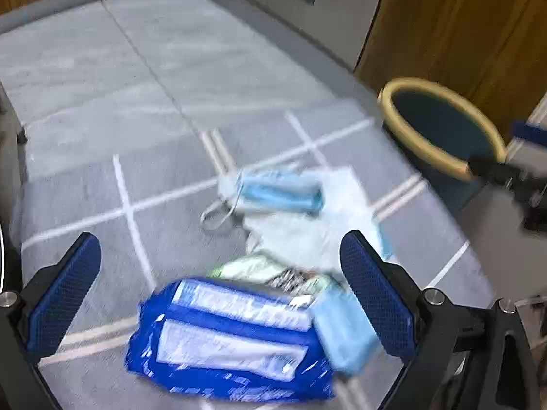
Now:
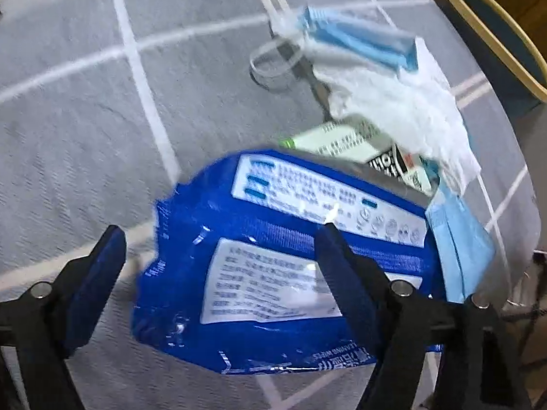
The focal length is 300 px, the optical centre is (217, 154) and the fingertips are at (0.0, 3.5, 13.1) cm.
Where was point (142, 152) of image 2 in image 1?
[135, 276]
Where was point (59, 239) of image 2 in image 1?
[88, 322]
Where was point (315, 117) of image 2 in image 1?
[244, 250]
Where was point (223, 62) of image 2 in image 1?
[185, 218]
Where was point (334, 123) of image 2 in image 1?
[250, 255]
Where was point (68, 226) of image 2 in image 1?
[93, 316]
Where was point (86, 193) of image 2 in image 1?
[103, 298]
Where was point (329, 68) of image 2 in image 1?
[254, 217]
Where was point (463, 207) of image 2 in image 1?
[350, 302]
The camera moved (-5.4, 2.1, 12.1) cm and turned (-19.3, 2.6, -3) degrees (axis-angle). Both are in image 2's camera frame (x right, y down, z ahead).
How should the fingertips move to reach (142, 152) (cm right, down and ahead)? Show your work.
Match in image 1: (135, 276)
Lens distortion: too large to triangulate
Depth by eye ≈ 16.6 cm
Right of the camera = (x − centre x) × depth / focal length = (142 − 217) × 16.6 / 300 = -4.2 cm
Down from the camera = (y − centre y) × depth / focal length = (152 − 154) × 16.6 / 300 = -0.1 cm
Offset = (right, down, depth) − fingertips = (-4.2, -0.1, 16.6) − (0.0, 3.5, 13.1) = (-4.2, -3.6, 3.5) cm
Between the fingers? no
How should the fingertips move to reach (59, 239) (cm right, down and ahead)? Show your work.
Match in image 1: (88, 322)
Lens distortion: too large to triangulate
Depth by eye ≈ 14.2 cm
Right of the camera ≈ -8.6 cm
Down from the camera ≈ 4.6 cm
Offset = (right, down, depth) − fingertips = (-8.6, 4.6, 14.2) − (0.0, 3.5, 13.1) = (-8.6, 1.1, 1.1) cm
Between the fingers? no
